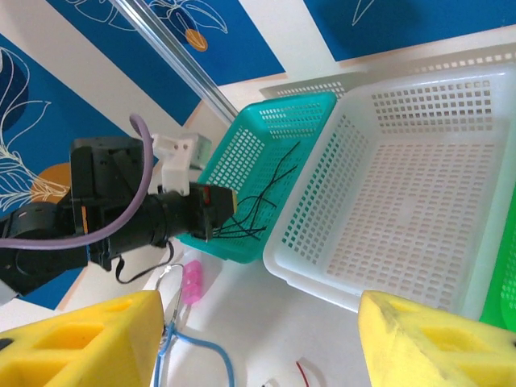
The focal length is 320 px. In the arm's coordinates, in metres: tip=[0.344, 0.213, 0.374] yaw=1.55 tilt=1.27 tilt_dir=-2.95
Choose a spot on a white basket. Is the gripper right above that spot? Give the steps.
White basket: at (397, 207)
Going straight down, the gripper lands: below the image
Gap right in the image ≈ 0.018 m
Gap up in the image ≈ 0.274 m
Image right, in the arm's axes = (cos(yaw), sin(yaw)) = (cos(1.55), sin(1.55)) = (0.021, 1.000)
Image up, in the arm's axes = (-sin(yaw), cos(yaw)) = (-1.000, 0.021)
Move = gap right × image right + gap up × image up = 0.018 × (0.021, 1.000) + 0.274 × (-1.000, 0.021) = (-0.274, 0.024) m
Goal = tip + move = (0.344, 0.213) + (-0.274, 0.024) = (0.070, 0.237) m
Distance to move = √((-0.274)² + 0.024²) = 0.275 m
Lined up (within 0.02 m)? 0.275 ≥ 0.02, so no
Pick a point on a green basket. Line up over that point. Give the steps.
Green basket: at (498, 314)
Going straight down, the gripper lands: below the image
Gap right in the image ≈ 0.072 m
Gap up in the image ≈ 0.072 m
Image right, in the arm's axes = (cos(yaw), sin(yaw)) = (cos(1.55), sin(1.55)) = (0.021, 1.000)
Image up, in the arm's axes = (-sin(yaw), cos(yaw)) = (-1.000, 0.021)
Move = gap right × image right + gap up × image up = 0.072 × (0.021, 1.000) + 0.072 × (-1.000, 0.021) = (-0.070, 0.074) m
Goal = tip + move = (0.344, 0.213) + (-0.070, 0.074) = (0.274, 0.287) m
Distance to move = √((-0.070)² + 0.074²) = 0.102 m
Lined up already (within 0.02 m)? 0.102 ≥ 0.02, so no
